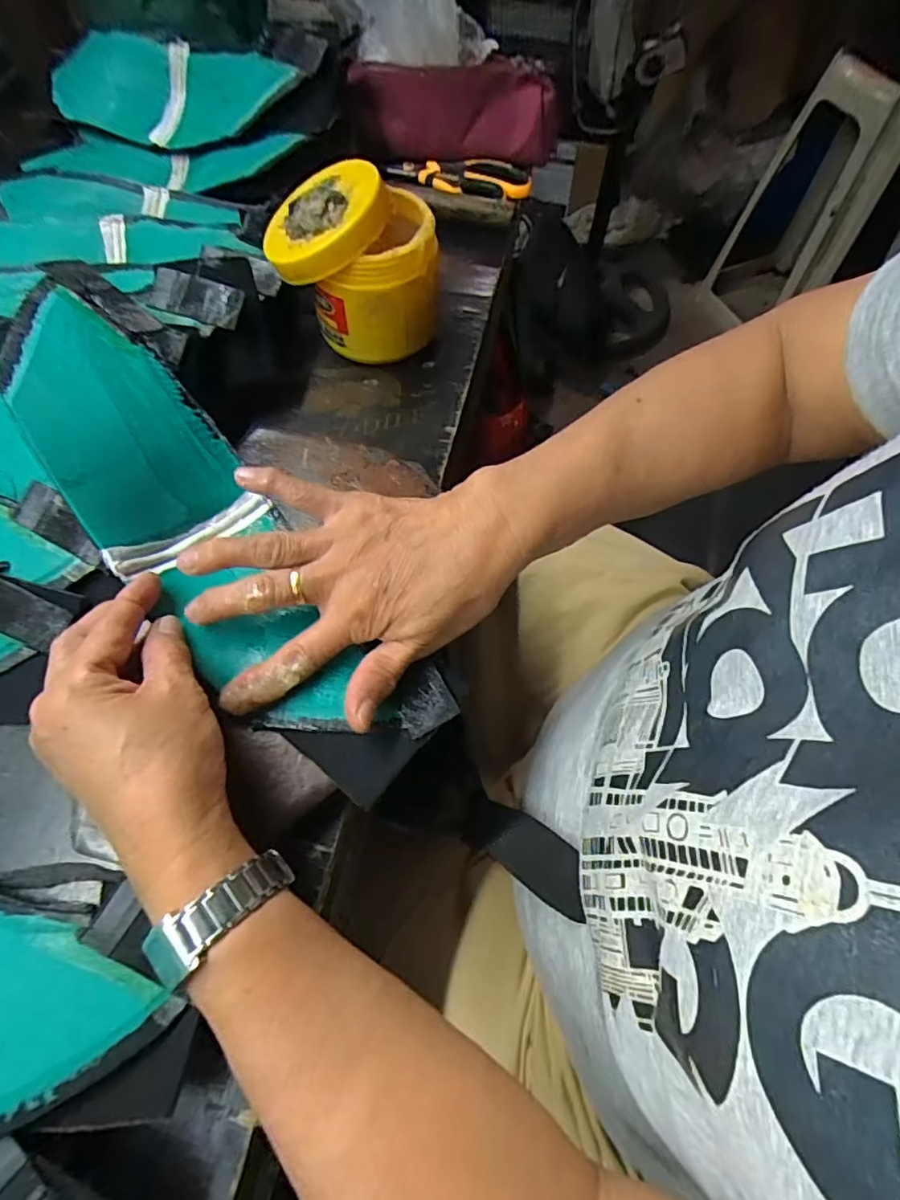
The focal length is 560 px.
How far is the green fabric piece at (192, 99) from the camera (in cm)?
54.1
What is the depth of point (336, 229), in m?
0.372
